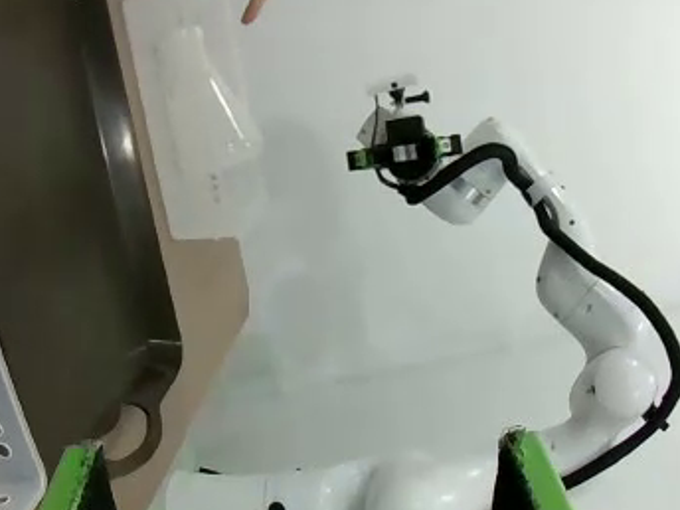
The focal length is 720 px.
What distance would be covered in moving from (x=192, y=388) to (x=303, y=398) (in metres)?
1.201

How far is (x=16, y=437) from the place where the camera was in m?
0.289

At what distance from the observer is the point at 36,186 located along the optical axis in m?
0.470

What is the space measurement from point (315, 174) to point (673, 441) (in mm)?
1298

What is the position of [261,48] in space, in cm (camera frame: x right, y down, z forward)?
(-17.6, -47.7, 160.2)

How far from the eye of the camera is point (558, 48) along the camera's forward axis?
1589 millimetres

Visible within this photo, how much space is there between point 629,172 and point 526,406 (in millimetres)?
681

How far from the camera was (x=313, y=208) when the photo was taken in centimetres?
173.7

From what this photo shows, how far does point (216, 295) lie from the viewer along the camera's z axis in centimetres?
89.5

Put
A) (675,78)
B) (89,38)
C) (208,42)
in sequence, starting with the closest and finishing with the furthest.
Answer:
1. (89,38)
2. (208,42)
3. (675,78)

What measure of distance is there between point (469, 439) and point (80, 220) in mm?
1606

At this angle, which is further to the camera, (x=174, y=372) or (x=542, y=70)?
(x=542, y=70)

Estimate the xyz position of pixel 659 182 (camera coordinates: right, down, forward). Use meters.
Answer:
(0.810, -0.177, 1.691)

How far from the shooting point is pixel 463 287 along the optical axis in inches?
70.67

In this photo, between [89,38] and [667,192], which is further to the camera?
[667,192]

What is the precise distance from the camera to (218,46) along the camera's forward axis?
785 millimetres

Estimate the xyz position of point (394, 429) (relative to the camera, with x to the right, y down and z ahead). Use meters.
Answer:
(0.153, 0.480, 1.933)

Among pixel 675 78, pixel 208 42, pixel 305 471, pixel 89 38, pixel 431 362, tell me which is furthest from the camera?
pixel 431 362

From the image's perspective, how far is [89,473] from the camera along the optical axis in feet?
0.386

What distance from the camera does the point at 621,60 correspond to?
5.226ft

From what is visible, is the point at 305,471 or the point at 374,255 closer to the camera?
the point at 305,471

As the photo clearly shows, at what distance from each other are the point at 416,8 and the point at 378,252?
1.948 ft

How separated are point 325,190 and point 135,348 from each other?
1152mm
